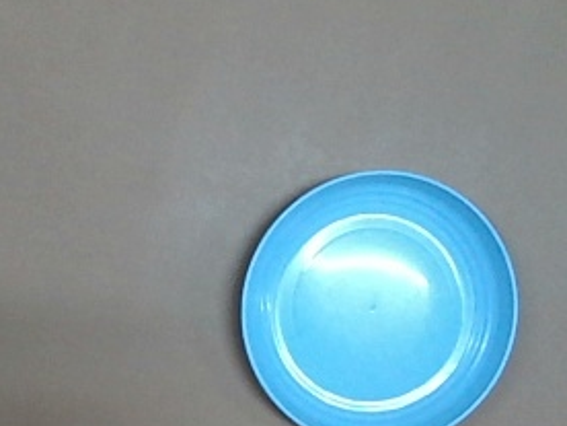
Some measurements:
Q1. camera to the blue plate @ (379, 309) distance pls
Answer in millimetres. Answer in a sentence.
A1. In camera coordinates, the blue plate @ (379, 309) has a depth of 585mm.

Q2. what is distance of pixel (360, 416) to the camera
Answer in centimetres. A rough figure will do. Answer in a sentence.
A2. In camera coordinates, pixel (360, 416) has a depth of 57cm.

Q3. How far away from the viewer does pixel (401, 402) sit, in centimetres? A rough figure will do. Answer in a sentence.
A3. Seen from the camera, pixel (401, 402) lies at a depth of 58cm.

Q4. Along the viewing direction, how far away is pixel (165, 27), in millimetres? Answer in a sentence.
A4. Pixel (165, 27) lies at roughly 578mm from the camera.

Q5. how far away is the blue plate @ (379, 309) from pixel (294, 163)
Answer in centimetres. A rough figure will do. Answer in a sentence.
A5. The actual distance between pixel (294, 163) and the blue plate @ (379, 309) is close to 12cm.

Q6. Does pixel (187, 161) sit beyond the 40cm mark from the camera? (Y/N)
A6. Y.

